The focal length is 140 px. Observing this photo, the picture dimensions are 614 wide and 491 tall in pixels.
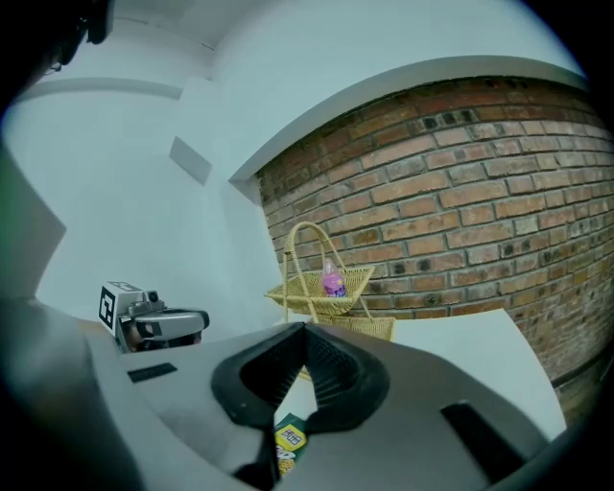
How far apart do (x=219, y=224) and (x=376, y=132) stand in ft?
2.147

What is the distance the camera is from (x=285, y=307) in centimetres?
25.2

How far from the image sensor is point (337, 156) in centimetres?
45.0

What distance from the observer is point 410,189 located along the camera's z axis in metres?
0.355

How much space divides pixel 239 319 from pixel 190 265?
0.966 feet

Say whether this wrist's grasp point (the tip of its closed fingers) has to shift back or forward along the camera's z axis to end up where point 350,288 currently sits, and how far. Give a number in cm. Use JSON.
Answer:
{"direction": "forward", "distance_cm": 20.1}

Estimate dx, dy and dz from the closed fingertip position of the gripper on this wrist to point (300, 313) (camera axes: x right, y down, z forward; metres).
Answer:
(-0.023, 0.247, 0.553)

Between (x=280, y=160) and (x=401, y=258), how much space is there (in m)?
0.610

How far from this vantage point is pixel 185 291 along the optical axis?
0.456 m

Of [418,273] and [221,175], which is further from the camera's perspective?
[221,175]

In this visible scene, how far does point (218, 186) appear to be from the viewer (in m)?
0.534

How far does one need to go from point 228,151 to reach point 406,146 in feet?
2.136

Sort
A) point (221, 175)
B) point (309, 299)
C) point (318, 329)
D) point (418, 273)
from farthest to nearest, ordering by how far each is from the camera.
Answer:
1. point (221, 175)
2. point (418, 273)
3. point (309, 299)
4. point (318, 329)

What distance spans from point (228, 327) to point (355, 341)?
55.6 centimetres

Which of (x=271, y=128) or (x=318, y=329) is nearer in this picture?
(x=318, y=329)

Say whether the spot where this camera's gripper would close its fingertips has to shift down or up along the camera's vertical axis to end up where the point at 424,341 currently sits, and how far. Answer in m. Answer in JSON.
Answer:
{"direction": "down", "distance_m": 0.174}

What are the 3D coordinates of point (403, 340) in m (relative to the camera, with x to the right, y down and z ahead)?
(0.249, 0.235, 0.299)

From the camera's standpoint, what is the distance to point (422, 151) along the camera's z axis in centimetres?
30.8

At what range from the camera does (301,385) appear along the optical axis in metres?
0.260

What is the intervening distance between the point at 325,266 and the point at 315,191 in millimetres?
369

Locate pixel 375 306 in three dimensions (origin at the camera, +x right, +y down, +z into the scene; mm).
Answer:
(246, 203, 476)

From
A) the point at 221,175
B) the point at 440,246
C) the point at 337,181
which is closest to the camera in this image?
the point at 440,246

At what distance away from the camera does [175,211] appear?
477 mm

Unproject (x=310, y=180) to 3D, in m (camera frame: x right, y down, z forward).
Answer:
(0.013, -0.265, 0.523)

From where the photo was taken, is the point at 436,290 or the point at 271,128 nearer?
the point at 436,290

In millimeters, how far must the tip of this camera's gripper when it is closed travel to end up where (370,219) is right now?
420

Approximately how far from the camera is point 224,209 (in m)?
0.545
